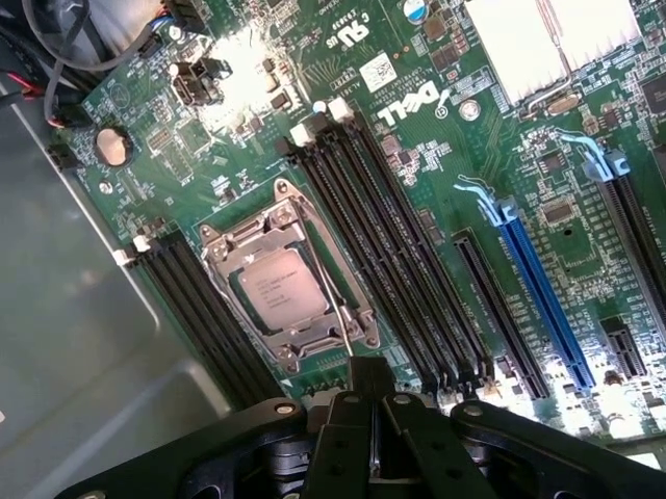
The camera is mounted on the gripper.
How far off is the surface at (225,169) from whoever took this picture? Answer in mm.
211
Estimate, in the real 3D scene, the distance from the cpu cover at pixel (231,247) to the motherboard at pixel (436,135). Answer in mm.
120
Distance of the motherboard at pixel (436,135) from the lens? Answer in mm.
174
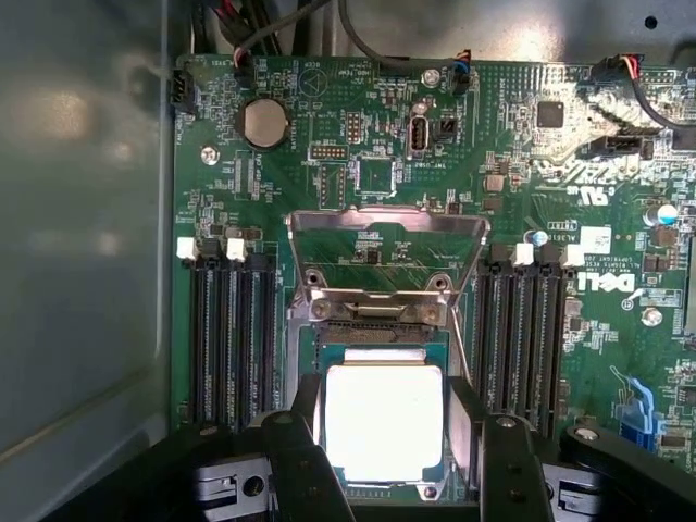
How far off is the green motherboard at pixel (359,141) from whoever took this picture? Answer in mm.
183
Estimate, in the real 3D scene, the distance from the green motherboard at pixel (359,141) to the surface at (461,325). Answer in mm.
91
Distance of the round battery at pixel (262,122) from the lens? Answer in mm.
179
